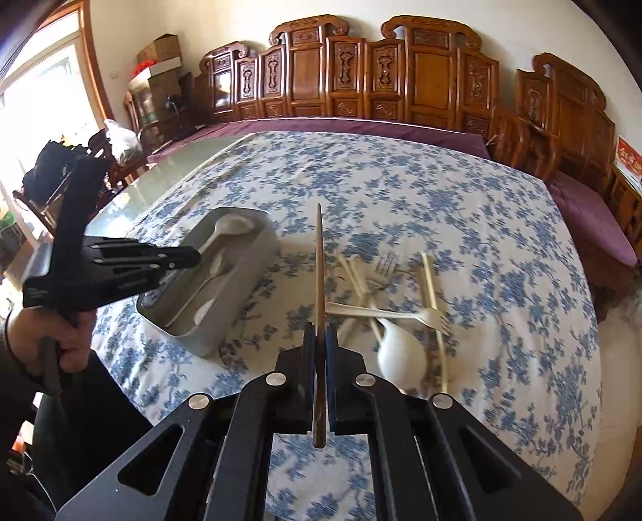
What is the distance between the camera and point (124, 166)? 1283 millimeters
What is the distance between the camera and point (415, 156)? 533 millimeters
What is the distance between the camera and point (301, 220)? 399 millimeters
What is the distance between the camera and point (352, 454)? 178 millimeters
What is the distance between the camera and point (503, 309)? 249 millimeters
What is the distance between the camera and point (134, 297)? 330 millimeters
